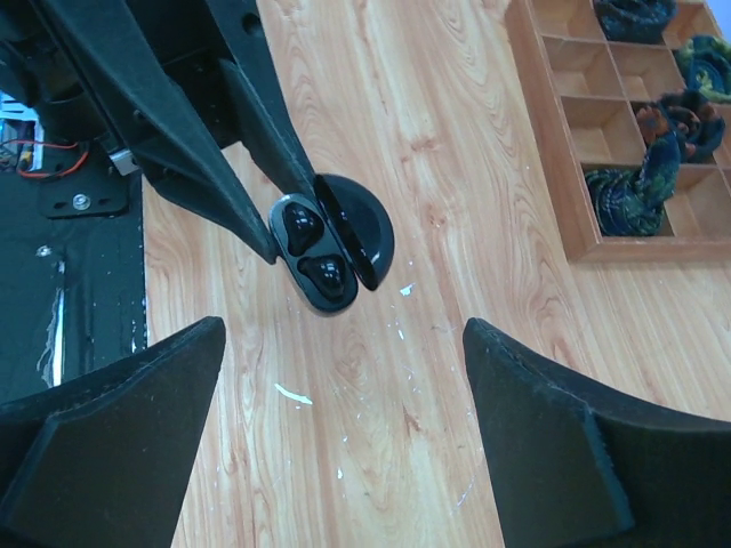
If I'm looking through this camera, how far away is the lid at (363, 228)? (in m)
about 0.151 metres
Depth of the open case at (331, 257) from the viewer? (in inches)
about 6.2 inches
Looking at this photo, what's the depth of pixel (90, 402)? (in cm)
about 7.9 centimetres
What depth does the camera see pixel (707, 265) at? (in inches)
about 18.8 inches
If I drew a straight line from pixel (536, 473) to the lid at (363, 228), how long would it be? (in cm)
about 9.0 centimetres
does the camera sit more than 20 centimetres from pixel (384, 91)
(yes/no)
yes
